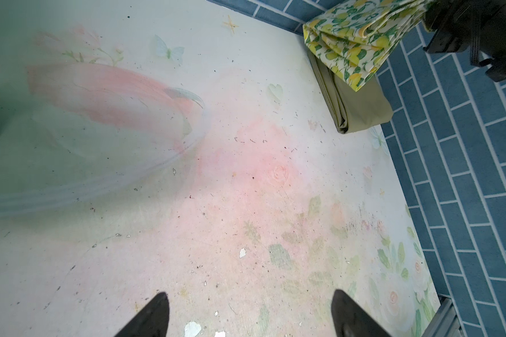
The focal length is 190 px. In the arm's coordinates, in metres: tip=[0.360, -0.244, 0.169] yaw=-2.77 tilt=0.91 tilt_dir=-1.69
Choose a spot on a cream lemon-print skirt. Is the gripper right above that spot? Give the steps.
Cream lemon-print skirt: pixel (353, 39)
Spot straight below the gripper: (182, 263)
Offset right in the image ~ 0.248 m
Offset up in the image ~ 0.358 m
Image right, in the arm's axes = (cos(yaw), sin(yaw)) = (cos(-2.77), sin(-2.77)) = (-0.932, -0.363)
Image up, in the arm's axes = (-sin(yaw), cos(yaw)) = (0.363, -0.932)
Move = offset right * image right + offset up * image up = 0.248 * (-0.932, -0.363) + 0.358 * (0.363, -0.932) = (-0.101, -0.424) m
Goal = tip + move = (0.360, -0.244) + (-0.101, -0.424) = (0.259, -0.668) m
Distance to move = sqrt((-0.101)**2 + (-0.424)**2) = 0.436 m
Lined up (within 0.02 m)? 0.436 >= 0.02, so no
